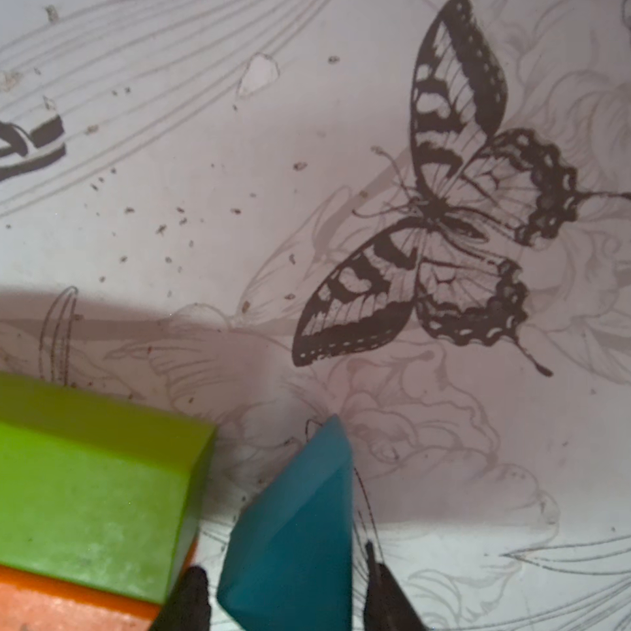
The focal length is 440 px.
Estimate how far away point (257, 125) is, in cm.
11.1
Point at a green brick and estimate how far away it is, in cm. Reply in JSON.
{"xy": [49, 481], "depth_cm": 9.0}
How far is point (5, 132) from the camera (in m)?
0.112
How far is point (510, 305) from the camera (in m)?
0.114
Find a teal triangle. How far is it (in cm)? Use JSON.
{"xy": [292, 569], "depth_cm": 8.9}
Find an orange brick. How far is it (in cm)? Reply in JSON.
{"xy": [7, 630], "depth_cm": 9.3}
